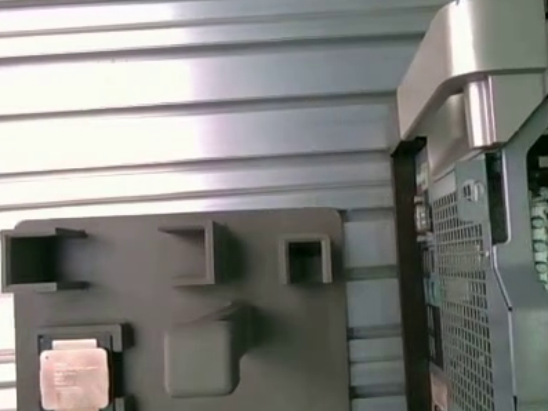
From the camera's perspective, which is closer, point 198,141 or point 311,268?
point 311,268

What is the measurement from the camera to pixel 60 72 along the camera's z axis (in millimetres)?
392

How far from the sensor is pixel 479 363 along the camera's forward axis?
23.2cm

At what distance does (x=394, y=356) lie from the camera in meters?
0.36

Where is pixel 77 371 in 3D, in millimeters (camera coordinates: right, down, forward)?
(-123, 105, 348)

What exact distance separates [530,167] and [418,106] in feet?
0.40

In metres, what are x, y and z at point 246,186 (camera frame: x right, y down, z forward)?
(-0.018, -0.012, 0.375)

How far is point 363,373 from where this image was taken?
35.6 cm

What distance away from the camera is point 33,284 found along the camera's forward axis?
0.33 meters

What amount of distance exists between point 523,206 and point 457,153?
5.0 centimetres

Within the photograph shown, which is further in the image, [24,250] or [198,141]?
[198,141]

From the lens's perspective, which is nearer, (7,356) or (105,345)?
(105,345)

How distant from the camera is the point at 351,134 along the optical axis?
37.3 cm

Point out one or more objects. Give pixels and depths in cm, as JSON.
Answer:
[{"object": "grey fixture tray", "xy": [300, 366], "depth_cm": 35.4}, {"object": "cpu", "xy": [75, 377], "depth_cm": 34.8}]

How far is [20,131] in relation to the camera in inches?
15.34

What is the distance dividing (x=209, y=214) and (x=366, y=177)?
10.9cm

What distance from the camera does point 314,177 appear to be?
37.3cm
